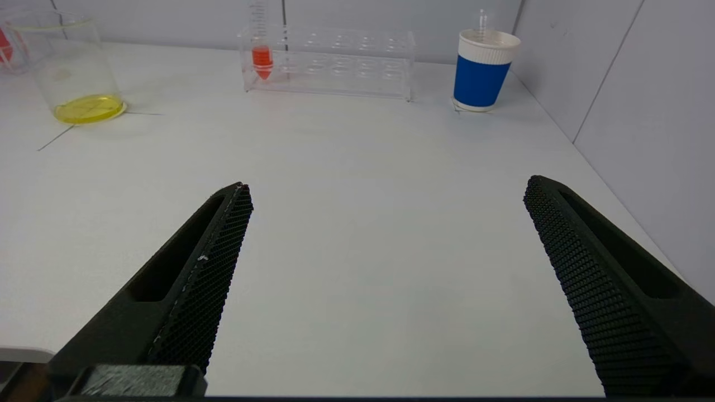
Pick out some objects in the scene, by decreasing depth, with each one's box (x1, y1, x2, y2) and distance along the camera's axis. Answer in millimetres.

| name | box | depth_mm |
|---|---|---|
| clear plastic tube | [475, 9, 488, 42] | 619 |
| clear plastic tube | [250, 0, 273, 80] | 494 |
| blue paper cup | [453, 30, 521, 112] | 454 |
| clear plastic beaker | [6, 10, 126, 124] | 374 |

